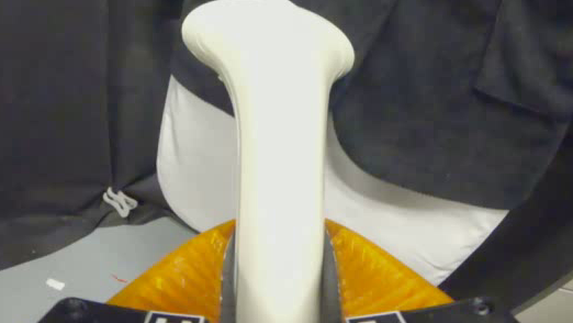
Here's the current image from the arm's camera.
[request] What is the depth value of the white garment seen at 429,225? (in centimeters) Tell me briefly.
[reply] Somewhere near 28 centimetres.
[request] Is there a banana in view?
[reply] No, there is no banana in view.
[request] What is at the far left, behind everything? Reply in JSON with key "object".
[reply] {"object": "black curtain"}
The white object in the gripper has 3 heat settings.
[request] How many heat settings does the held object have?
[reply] 3 heat settings
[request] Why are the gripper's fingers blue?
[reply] They're orange, not blue.
